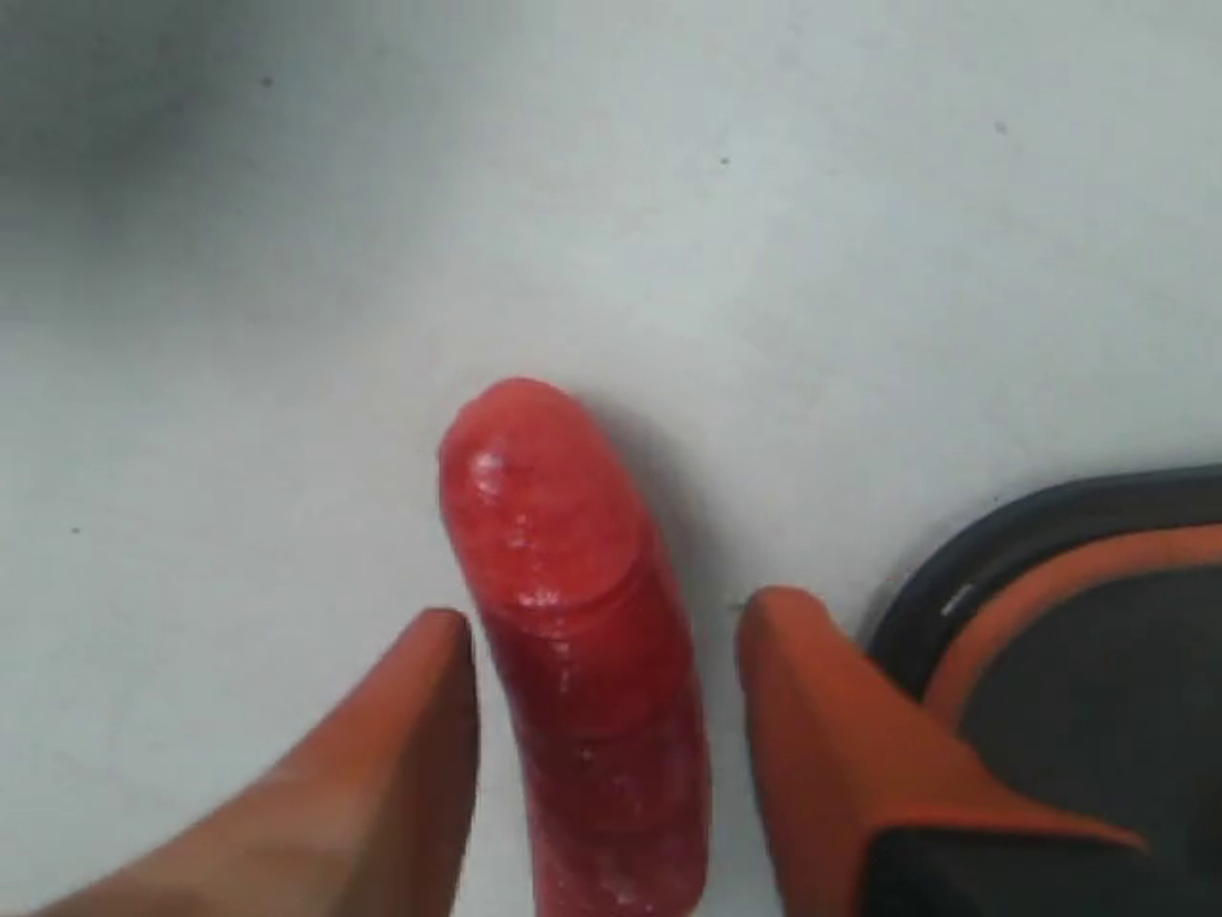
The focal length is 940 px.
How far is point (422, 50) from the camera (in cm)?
13.3
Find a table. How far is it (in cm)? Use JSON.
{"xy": [766, 232], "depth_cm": 14.3}
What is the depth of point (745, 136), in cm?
14.0
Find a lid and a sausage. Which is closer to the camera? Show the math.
Lid: at (1089, 705), depth ~ 16.6 cm
Sausage: at (545, 518), depth ~ 11.9 cm
Depths: 11.9 < 16.6
Closer to the camera: sausage
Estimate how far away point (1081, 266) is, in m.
0.15
